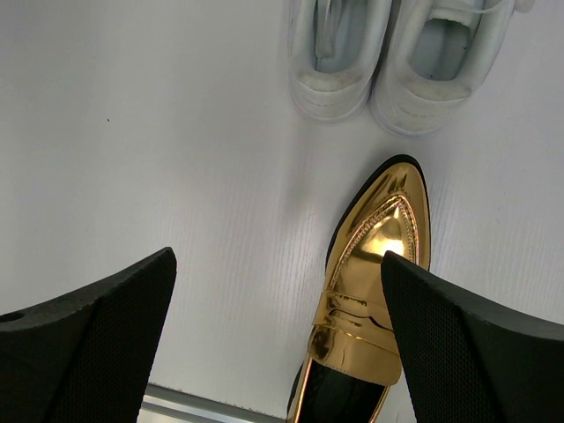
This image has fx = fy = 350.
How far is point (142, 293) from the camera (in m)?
0.112
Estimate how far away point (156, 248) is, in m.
0.380
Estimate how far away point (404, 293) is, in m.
0.118
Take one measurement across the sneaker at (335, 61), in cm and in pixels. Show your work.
True size ≈ 6.1 cm
Edge pixels: (290, 61), (376, 61)
Size in the image = 376 - 290 = 86 px
